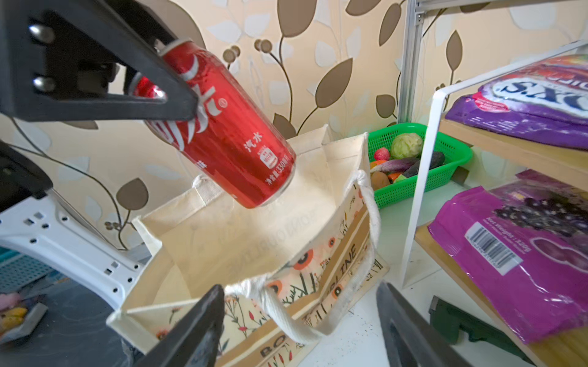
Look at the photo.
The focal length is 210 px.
To be placed on the can at (223, 127), does the cream floral canvas tote at (254, 228) have to go down or up in the frame?
Up.
To be at the cream floral canvas tote at (254, 228), must the can at (223, 127) go farther from the camera or closer to it?
Farther.
Say left or right: where is the can at (223, 127) relative to the gripper in the picture?
Left.
is the gripper left of the cream floral canvas tote at (254, 228)?
No.
